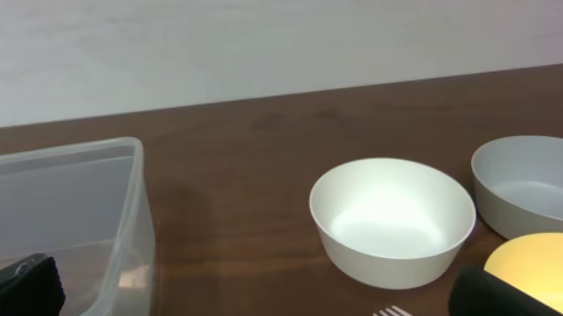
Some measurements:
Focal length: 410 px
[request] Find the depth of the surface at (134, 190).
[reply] 10.2 inches.
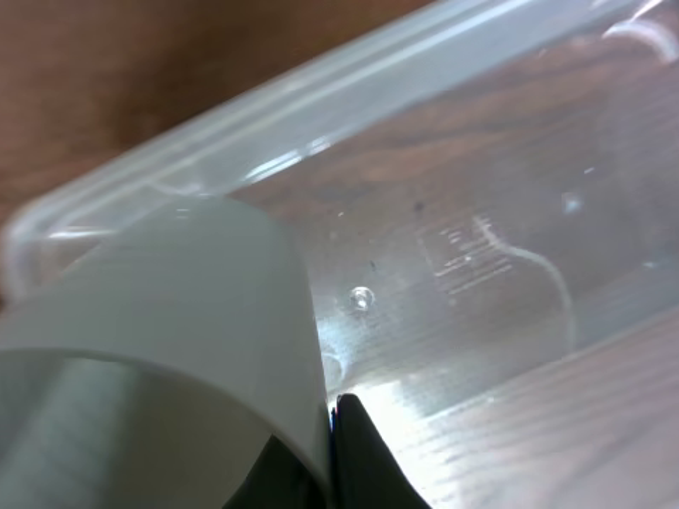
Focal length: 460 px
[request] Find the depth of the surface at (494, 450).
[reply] 10.1 inches.
